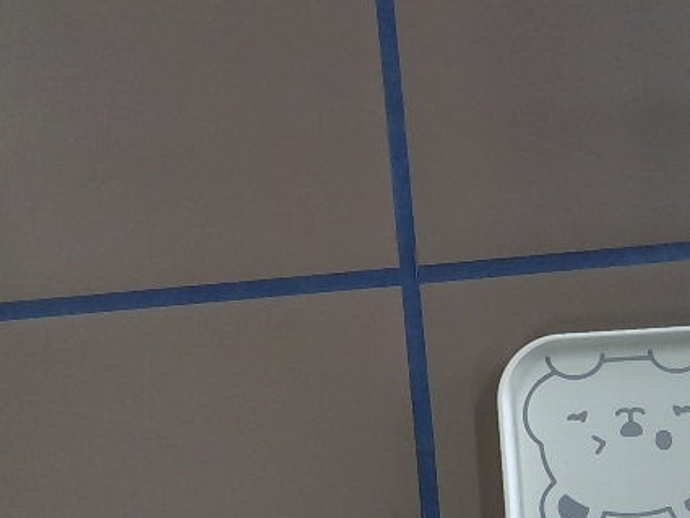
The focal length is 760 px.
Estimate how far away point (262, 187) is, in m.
0.409
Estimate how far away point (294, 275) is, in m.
0.408
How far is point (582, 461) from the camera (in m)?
0.402
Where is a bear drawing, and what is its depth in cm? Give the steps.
Location: (627, 431)
Edges: (625, 357), (636, 514)
Apparent span = √((636 − 625)² + (514 − 357)²) = 157 px
Physical span ≈ 8.4 cm
Distance from the camera = focal length × physical span / apparent span = 760 × 8.4 / 157 = 40.7 cm
